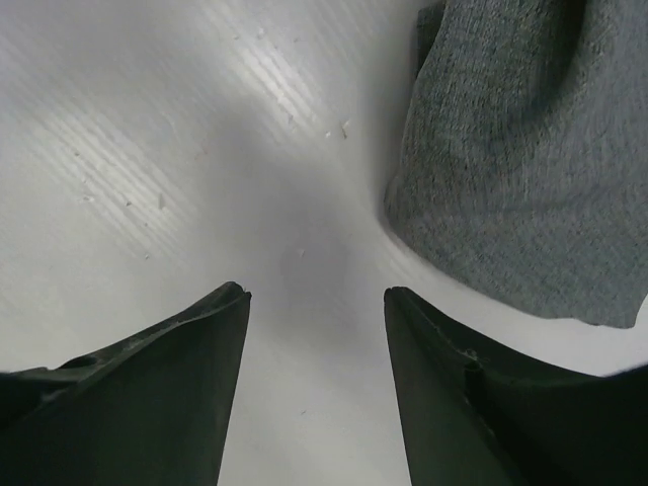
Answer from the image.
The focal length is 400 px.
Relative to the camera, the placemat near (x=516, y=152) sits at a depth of 4.9 inches.
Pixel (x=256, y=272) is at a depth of 7.5 inches.
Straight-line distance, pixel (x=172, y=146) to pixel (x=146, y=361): 4.5 inches.
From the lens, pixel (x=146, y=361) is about 2.9 inches away.
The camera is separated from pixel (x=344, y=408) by 9.3 inches.
